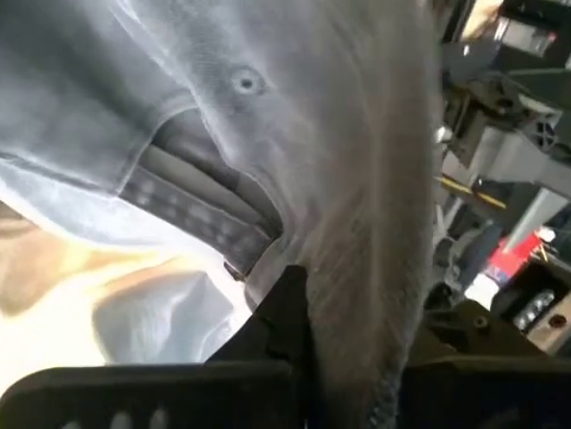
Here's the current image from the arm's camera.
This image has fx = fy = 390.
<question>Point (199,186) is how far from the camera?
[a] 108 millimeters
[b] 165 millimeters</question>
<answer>[b] 165 millimeters</answer>
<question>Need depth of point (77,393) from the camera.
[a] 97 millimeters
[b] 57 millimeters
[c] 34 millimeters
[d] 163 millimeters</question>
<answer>[c] 34 millimeters</answer>
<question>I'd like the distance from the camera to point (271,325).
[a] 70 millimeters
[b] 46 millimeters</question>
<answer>[a] 70 millimeters</answer>
